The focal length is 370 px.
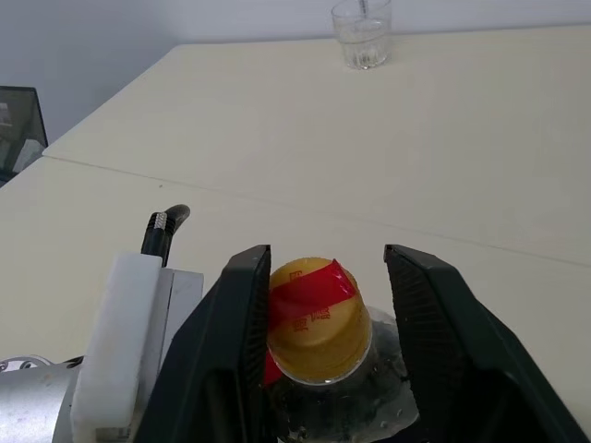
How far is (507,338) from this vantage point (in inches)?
2.51

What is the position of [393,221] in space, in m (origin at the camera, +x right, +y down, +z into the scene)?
(0.090, -0.001, 0.320)

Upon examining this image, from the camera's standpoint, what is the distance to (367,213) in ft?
1.093

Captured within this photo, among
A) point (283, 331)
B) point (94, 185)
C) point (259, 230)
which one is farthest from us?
point (94, 185)

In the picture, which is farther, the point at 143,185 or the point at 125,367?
the point at 143,185

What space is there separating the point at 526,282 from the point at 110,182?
0.480 m

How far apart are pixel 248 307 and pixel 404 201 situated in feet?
0.948

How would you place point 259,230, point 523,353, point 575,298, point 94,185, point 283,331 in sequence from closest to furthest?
point 523,353
point 283,331
point 575,298
point 259,230
point 94,185

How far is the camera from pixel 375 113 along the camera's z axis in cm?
43.9

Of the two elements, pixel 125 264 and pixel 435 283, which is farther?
pixel 125 264

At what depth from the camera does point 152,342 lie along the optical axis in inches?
3.60

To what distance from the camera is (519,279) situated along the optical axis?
0.257 metres

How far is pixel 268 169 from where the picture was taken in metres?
0.415

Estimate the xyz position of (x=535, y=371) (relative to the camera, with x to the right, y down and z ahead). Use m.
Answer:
(0.041, 0.025, 0.061)

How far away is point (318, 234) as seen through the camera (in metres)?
0.331

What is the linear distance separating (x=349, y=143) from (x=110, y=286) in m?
0.354

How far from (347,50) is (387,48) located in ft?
0.197

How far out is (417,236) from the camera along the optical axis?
0.303 m

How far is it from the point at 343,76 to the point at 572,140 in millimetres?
291

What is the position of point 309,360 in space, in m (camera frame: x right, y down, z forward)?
(0.005, 0.033, 0.087)

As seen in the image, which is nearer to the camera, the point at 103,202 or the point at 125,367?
the point at 125,367

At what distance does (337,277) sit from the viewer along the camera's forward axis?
0.309 feet

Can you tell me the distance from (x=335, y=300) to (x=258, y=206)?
0.962ft
